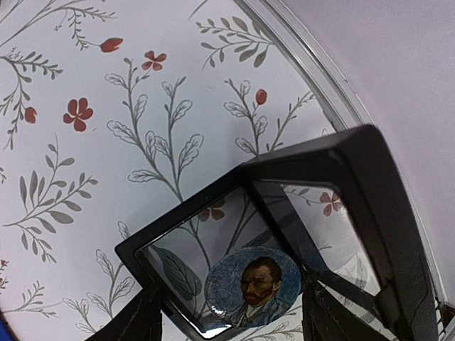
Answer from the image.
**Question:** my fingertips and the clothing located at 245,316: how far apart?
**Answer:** 1.5 cm.

